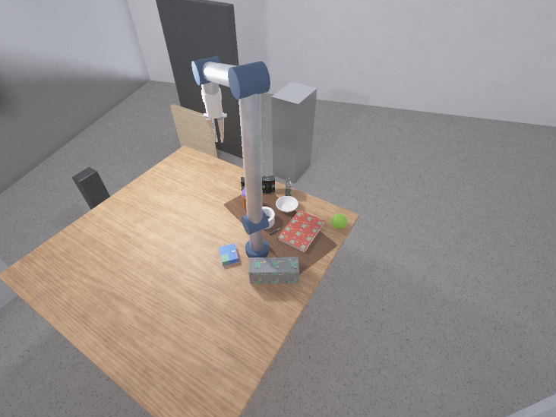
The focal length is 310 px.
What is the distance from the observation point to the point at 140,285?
1.238m

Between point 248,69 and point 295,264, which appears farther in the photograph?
point 295,264

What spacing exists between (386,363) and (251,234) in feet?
4.095

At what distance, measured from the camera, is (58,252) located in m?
1.353

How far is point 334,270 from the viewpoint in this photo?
7.542 ft

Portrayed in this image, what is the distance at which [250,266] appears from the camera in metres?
1.204

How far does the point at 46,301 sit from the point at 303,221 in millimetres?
1078

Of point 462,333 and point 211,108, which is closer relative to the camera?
point 211,108

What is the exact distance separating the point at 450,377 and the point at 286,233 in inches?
51.96

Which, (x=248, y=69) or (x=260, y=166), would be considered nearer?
(x=248, y=69)

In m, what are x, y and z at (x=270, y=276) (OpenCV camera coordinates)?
(-0.028, 0.259, 1.203)

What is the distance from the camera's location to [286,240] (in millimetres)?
1372

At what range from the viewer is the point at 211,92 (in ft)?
3.549

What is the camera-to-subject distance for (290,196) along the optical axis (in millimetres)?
1559

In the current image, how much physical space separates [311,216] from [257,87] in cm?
79.9

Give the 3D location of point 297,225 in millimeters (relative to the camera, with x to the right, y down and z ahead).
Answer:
(88, 80, 1431)

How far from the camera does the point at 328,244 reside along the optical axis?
1380 mm

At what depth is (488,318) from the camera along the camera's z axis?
2041mm

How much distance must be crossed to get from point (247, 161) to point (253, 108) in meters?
0.183

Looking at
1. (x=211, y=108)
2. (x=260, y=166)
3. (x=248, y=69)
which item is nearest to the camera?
(x=248, y=69)

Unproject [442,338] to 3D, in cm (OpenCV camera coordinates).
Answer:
(100.9, 79.7, 195.2)

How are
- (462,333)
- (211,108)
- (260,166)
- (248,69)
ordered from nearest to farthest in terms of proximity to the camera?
1. (248,69)
2. (260,166)
3. (211,108)
4. (462,333)

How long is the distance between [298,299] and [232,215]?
0.531 m
